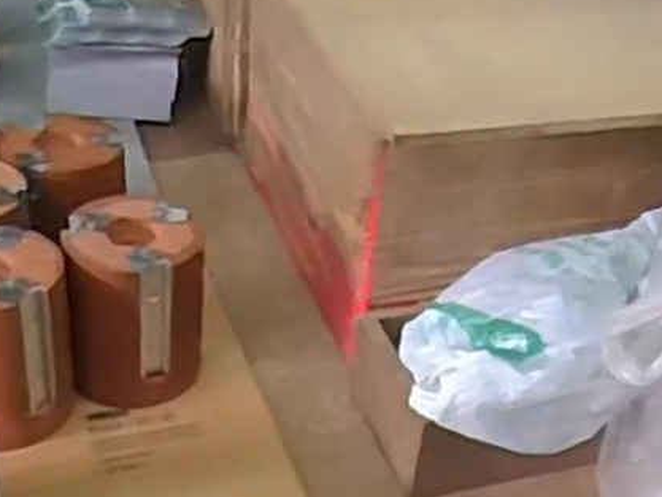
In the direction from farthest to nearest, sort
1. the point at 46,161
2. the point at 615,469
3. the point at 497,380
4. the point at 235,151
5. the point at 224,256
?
the point at 235,151
the point at 224,256
the point at 46,161
the point at 615,469
the point at 497,380

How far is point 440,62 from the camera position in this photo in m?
0.570

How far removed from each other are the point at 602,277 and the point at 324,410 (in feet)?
0.622

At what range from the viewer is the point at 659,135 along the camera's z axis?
63.2 cm

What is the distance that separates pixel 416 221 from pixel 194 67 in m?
0.417

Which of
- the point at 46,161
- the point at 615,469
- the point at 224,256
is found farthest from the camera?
the point at 224,256

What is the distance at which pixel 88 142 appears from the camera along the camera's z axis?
68.5 centimetres

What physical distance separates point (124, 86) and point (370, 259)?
36.5 centimetres

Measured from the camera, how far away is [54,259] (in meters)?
0.569

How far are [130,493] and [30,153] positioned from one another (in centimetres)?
23.0

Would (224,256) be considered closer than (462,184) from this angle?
No

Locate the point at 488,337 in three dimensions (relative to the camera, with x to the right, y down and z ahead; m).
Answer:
(0.086, 0.049, 0.568)

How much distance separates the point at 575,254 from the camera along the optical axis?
0.589 m

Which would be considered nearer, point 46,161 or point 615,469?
point 615,469

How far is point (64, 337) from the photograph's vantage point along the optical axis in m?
0.587

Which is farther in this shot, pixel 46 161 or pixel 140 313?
pixel 46 161

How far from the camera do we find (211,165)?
86.8 centimetres

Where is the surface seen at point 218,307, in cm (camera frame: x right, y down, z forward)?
(-7.5, 3.9, 70.0)

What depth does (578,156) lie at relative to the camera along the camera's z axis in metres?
0.632

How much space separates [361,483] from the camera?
0.599 m

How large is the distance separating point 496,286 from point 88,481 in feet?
0.804

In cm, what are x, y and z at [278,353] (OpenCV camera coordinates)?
(-3.5, 7.0, 69.9)

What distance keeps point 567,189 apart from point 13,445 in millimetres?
359
